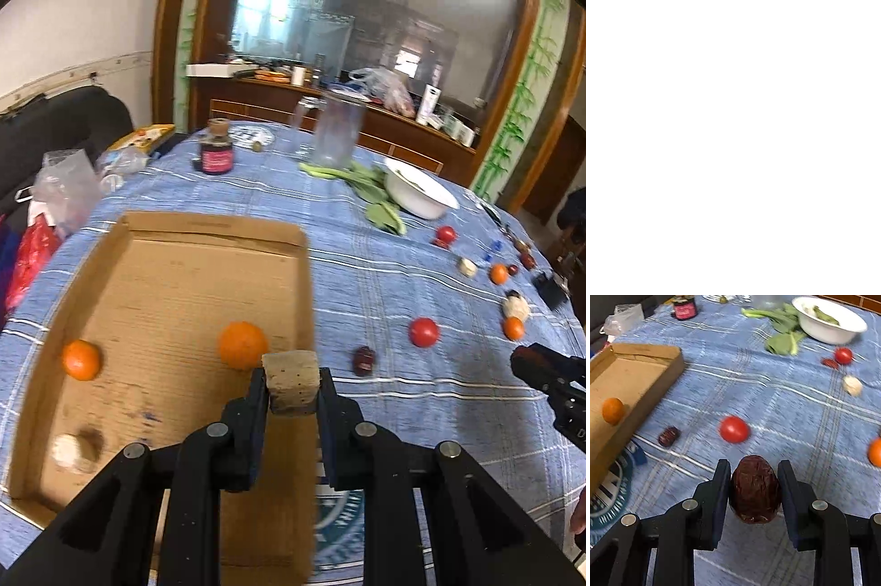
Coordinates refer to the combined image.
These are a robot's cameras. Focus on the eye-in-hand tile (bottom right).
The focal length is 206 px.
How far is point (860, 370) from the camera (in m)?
0.30
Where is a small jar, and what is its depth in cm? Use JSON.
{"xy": [685, 308], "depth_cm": 43.8}
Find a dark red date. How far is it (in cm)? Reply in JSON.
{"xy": [755, 489], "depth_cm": 9.3}
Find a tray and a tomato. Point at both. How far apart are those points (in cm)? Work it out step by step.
Tray: pixel (645, 355), depth ≈ 33.5 cm
Tomato: pixel (734, 429), depth ≈ 21.7 cm
Gap in the image plane ≈ 21.8 cm
Depth gap = 33.5 - 21.7 = 11.8 cm
Distance = √(gap in the image plane² + depth gap²) = √(21.8² + 11.8²) = 24.8 cm
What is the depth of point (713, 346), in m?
0.34
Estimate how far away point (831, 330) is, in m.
0.32
